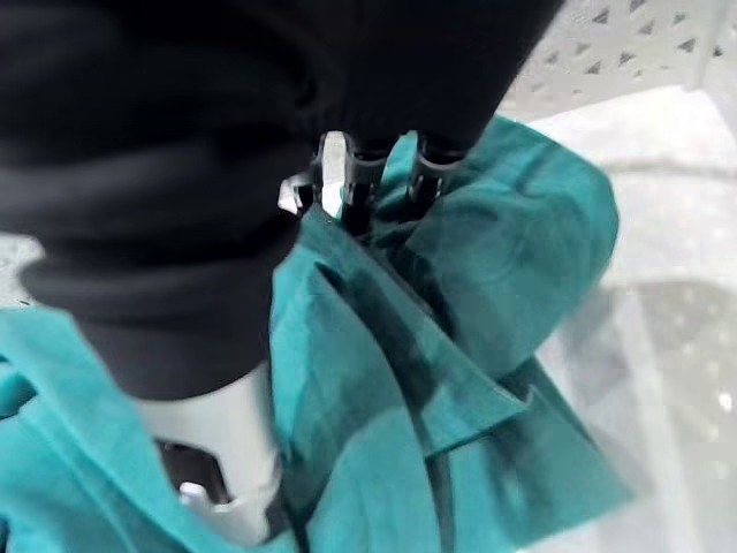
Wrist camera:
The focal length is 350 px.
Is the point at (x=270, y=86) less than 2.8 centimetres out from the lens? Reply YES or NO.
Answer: NO
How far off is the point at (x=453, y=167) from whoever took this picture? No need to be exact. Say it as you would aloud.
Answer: twelve centimetres
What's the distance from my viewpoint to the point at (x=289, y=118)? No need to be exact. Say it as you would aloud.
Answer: seven centimetres
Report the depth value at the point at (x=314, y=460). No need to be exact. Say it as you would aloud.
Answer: eleven centimetres
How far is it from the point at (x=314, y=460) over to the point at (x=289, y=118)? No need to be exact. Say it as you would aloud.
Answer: ten centimetres
